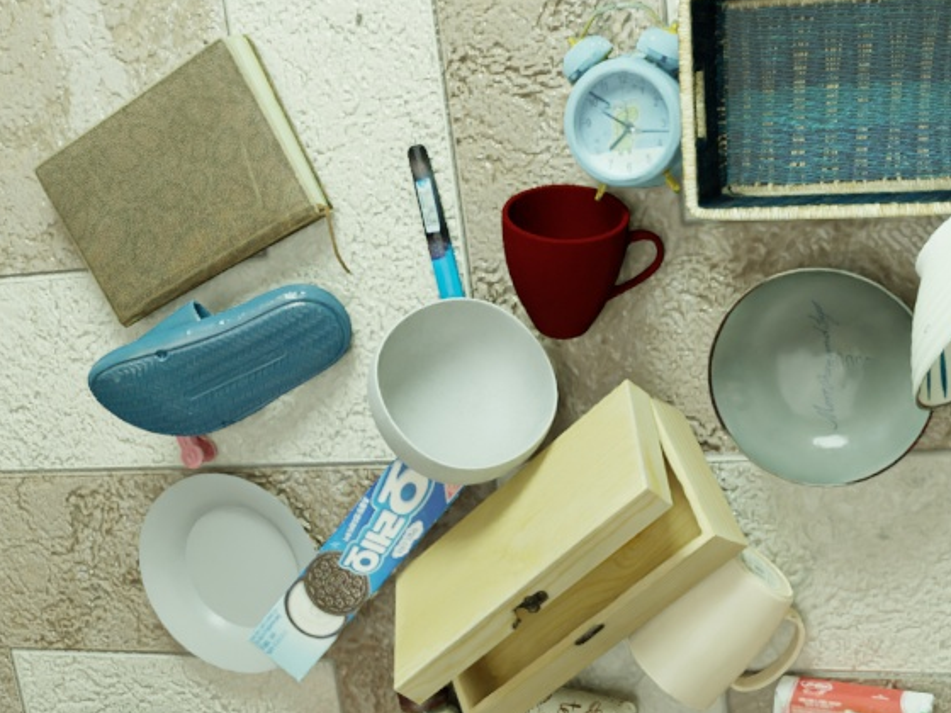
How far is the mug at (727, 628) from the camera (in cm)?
112.2
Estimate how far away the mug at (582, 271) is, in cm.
107.8
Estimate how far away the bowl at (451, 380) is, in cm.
111.7
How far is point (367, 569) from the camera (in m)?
1.171
